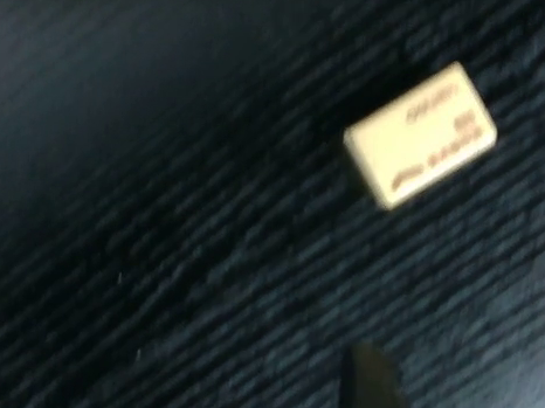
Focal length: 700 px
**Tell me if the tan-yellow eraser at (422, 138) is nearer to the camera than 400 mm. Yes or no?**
Yes

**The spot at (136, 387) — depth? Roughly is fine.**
202 mm

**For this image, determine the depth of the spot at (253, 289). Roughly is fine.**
204 mm

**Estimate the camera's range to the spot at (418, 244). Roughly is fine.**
209 mm

